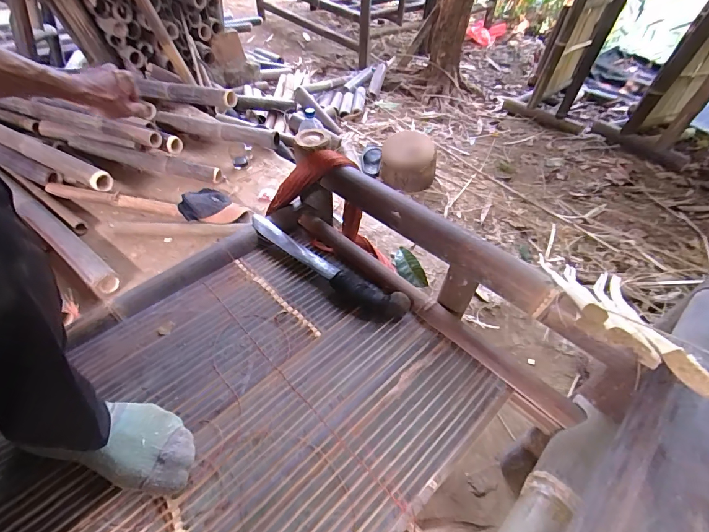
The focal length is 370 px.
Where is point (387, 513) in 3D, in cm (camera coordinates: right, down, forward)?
(3.7, 28.6, 42.4)

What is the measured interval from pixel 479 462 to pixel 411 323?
15.61 inches

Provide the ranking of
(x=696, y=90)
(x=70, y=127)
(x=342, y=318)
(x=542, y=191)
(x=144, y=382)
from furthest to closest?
(x=696, y=90)
(x=542, y=191)
(x=70, y=127)
(x=342, y=318)
(x=144, y=382)

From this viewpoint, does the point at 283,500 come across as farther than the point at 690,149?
No

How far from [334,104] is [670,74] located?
1740 millimetres

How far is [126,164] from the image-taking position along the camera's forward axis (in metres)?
1.408

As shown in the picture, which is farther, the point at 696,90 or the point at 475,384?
the point at 696,90

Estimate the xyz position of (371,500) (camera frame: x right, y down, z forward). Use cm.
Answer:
(1.9, 27.5, 43.0)

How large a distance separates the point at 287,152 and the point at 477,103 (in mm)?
1458

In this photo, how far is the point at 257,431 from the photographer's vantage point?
1.564 feet

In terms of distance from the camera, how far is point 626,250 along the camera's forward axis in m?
1.570

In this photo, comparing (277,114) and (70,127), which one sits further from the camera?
(277,114)

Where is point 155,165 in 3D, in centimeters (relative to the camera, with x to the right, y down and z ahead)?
(-77.9, -39.3, 138.5)

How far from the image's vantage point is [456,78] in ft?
7.884

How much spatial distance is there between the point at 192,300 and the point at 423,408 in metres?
0.416

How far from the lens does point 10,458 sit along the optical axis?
433mm

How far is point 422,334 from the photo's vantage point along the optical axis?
61.0 centimetres

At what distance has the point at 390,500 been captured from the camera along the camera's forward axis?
17.05 inches

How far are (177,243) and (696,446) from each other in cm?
124.0

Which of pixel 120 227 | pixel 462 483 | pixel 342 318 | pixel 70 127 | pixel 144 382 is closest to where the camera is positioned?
pixel 144 382

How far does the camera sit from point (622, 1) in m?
2.153

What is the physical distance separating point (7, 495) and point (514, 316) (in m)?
1.077

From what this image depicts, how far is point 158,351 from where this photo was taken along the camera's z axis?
1.801 feet
